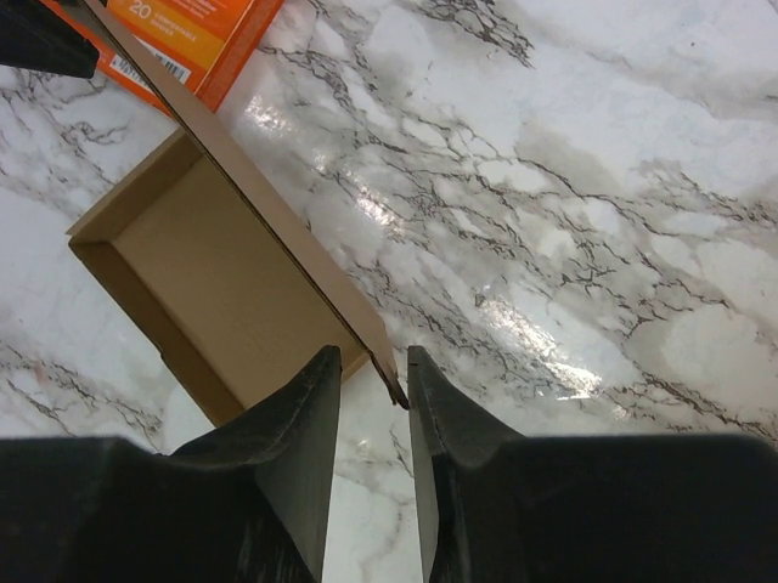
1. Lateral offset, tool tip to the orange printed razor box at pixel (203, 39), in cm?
left by 7.9
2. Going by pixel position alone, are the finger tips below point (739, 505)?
no
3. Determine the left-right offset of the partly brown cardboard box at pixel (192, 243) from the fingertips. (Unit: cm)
left by 9.4
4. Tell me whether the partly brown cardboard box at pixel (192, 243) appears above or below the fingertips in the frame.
above
